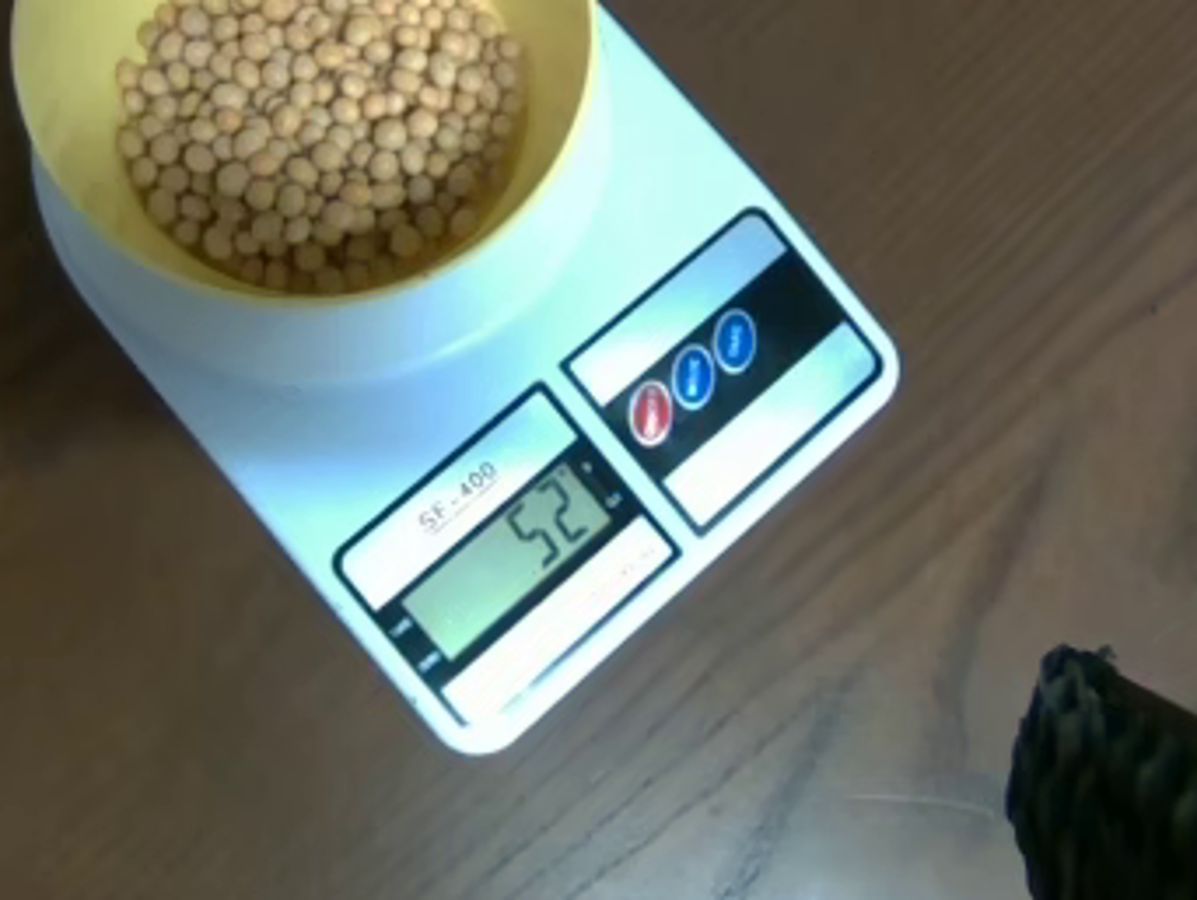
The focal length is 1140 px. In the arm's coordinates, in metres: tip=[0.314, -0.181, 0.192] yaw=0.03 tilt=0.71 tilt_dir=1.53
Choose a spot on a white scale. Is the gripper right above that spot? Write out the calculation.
White scale: pixel (505, 492)
Where the gripper would land: (439, 668)
Gap right in the image ≈ 0.015 m
Gap up in the image ≈ 0.042 m
Image right, in the arm's axes = (cos(yaw), sin(yaw)) = (cos(0.03), sin(0.03)) = (1.000, 0.030)
Image up, in the arm's axes = (-sin(yaw), cos(yaw)) = (-0.030, 1.000)
Move = gap right × image right + gap up × image up = 0.015 × (1.000, 0.030) + 0.042 × (-0.030, 1.000) = (0.014, 0.042) m
New position = tip + move = (0.314, -0.181) + (0.014, 0.042) = (0.328, -0.139) m
Distance to move = √(0.014² + 0.042²) = 0.044 m
Lined up (within 0.02 m)? 0.044 ≥ 0.02, so no
